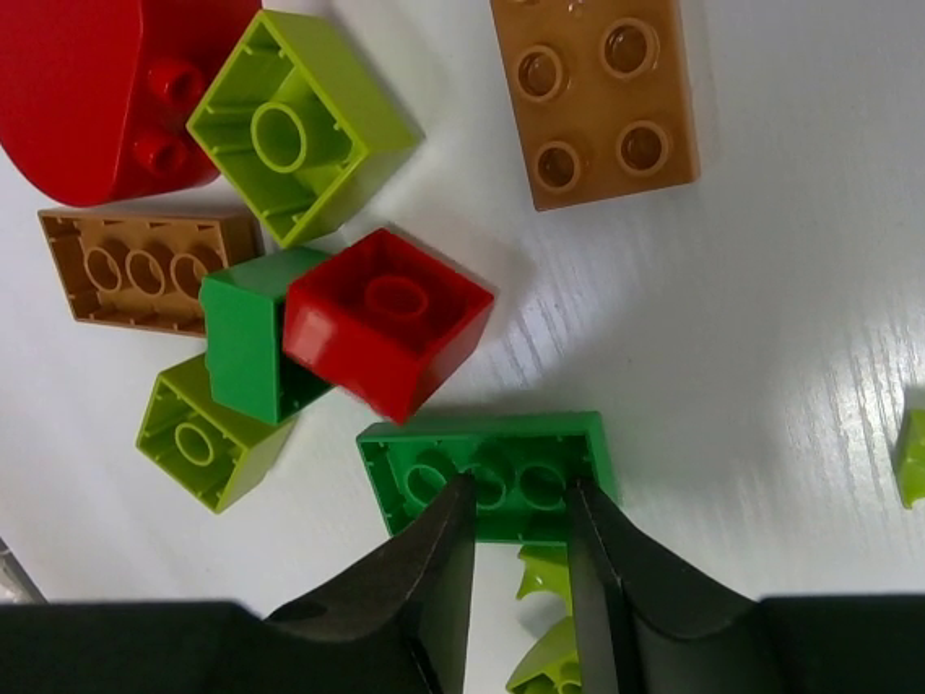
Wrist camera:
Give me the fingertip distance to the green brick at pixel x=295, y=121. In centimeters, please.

9.0 cm.

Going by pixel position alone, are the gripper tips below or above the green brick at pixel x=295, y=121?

Below.

